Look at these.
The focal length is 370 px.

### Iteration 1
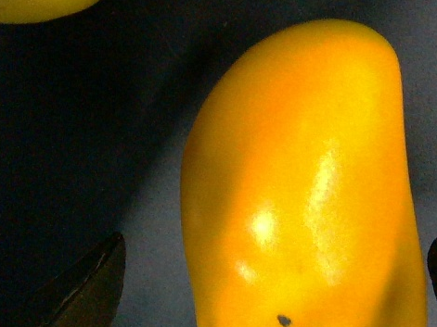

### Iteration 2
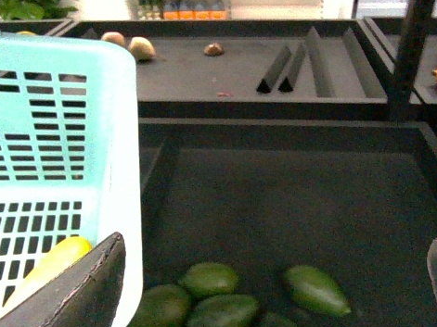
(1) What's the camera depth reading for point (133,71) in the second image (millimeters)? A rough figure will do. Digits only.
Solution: 339
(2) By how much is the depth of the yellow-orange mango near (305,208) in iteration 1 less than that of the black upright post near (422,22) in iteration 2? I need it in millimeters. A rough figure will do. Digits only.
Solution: 661
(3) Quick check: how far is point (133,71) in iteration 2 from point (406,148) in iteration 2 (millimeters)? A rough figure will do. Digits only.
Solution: 712
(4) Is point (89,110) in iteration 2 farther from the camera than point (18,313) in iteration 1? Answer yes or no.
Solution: yes
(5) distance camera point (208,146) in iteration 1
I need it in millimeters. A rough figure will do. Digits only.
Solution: 83
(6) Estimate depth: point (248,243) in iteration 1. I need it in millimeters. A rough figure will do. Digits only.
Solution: 76
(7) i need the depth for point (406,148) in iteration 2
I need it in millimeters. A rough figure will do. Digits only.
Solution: 829
